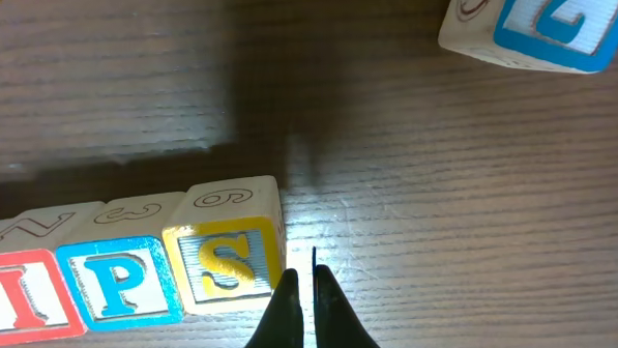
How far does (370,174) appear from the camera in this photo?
0.118 meters

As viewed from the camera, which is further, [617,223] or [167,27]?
[617,223]

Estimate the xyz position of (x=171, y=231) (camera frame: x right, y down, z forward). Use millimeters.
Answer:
(-36, 15, 87)

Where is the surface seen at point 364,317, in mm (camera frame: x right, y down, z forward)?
(23, 59, 139)

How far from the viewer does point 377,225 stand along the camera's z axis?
0.125 metres

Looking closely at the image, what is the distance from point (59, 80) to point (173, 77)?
3.5 cm

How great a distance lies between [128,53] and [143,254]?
0.060m

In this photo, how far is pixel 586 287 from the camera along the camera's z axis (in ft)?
0.461

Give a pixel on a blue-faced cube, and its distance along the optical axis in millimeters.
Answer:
(551, 26), 75 millimeters

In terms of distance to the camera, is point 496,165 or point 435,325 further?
point 435,325

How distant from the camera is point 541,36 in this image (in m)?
0.076

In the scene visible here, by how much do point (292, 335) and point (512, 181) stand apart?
0.330 ft

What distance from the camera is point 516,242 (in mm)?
131

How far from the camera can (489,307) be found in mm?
141

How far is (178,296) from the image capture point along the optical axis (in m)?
0.094

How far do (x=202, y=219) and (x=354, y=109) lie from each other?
0.191 feet

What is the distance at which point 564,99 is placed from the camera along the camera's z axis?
0.113 meters

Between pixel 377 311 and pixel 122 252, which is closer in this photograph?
pixel 122 252
